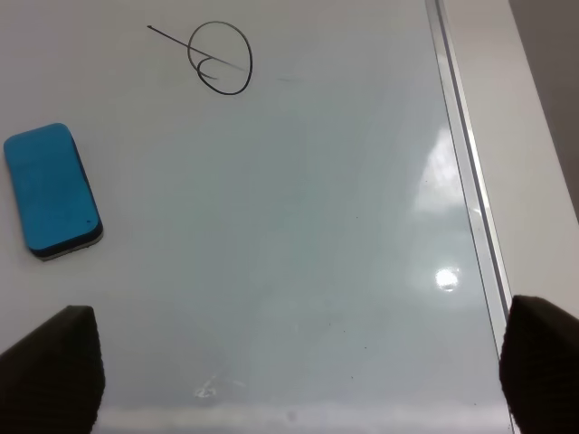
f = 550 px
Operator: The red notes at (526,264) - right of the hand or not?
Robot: Red notes not found
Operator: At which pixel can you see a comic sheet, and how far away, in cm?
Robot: Can't see any comic sheet
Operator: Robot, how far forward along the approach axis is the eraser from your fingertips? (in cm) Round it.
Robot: 29 cm
